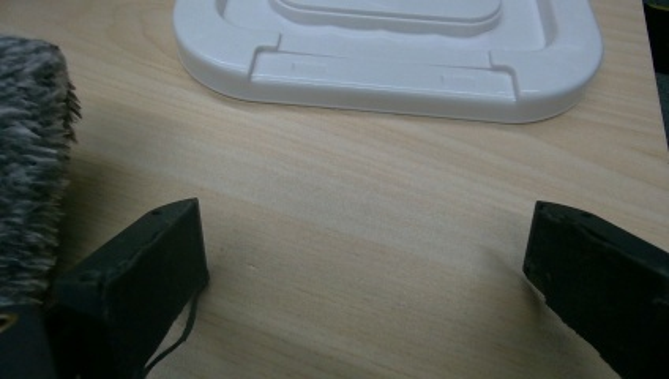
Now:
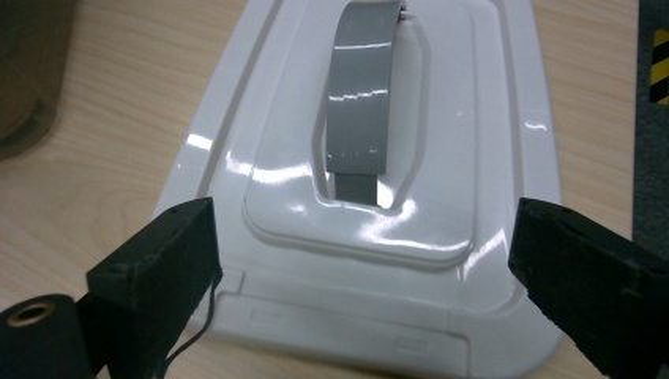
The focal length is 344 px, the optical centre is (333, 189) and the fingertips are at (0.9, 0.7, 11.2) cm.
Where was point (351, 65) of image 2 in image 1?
out of view
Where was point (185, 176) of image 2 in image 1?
out of view
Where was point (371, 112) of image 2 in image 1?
out of view
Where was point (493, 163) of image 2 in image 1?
out of view
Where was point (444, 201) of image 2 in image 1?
out of view
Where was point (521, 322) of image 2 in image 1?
[560, 55]
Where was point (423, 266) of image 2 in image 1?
[457, 29]
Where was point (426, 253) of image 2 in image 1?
[459, 13]
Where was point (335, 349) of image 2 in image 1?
[381, 88]
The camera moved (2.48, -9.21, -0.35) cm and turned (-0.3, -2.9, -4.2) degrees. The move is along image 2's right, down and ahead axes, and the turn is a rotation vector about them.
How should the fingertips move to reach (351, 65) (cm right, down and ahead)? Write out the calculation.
In image 1: out of view, so can't triangulate
Depth by eye ~ 13.7 cm
Right of the camera = (x - centre x) * depth / focal length = (351 - 333) * 13.7 / 344 = 0.7 cm
Down from the camera = (y - centre y) * depth / focal length = (65 - 189) * 13.7 / 344 = -4.9 cm
Offset = (right, down, depth) - fingertips = (0.7, -4.9, 13.7) - (0.9, 0.7, 11.2) = (-0.2, -5.6, 2.5) cm
Between the fingers? no
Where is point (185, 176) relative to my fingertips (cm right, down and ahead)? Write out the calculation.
In image 1: out of view, so can't triangulate
Depth by eye ~ 15.6 cm
Right of the camera = (x - centre x) * depth / focal length = (185 - 333) * 15.6 / 344 = -6.7 cm
Down from the camera = (y - centre y) * depth / focal length = (176 - 189) * 15.6 / 344 = -0.6 cm
Offset = (right, down, depth) - fingertips = (-6.7, -0.6, 15.6) - (0.9, 0.7, 11.2) = (-7.6, -1.3, 4.4) cm
Between the fingers? no
